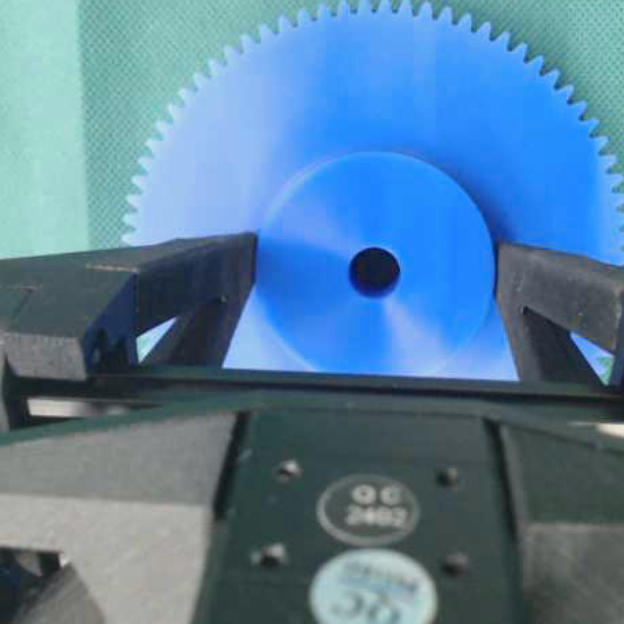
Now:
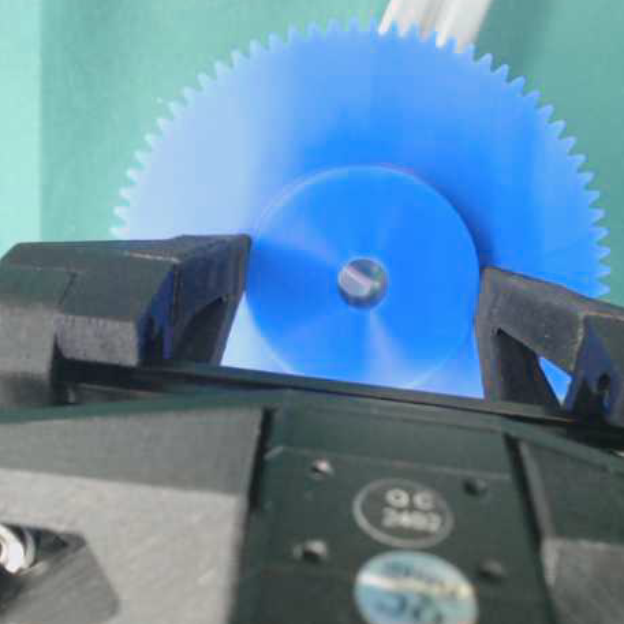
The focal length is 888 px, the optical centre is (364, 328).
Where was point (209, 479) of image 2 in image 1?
moved
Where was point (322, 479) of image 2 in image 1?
moved
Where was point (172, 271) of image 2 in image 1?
moved
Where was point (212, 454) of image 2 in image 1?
moved
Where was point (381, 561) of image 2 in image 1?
moved
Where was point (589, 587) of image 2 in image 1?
moved
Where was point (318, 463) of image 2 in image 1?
moved
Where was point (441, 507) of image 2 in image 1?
moved
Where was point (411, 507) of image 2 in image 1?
moved
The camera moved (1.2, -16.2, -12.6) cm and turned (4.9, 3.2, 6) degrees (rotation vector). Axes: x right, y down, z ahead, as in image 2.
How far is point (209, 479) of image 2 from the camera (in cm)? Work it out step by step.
Match in image 1: it moved, so can't triangulate
Estimated depth ~ 8.8 cm
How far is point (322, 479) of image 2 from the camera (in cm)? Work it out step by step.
Match in image 1: it moved, so can't triangulate
Estimated depth ~ 8.7 cm
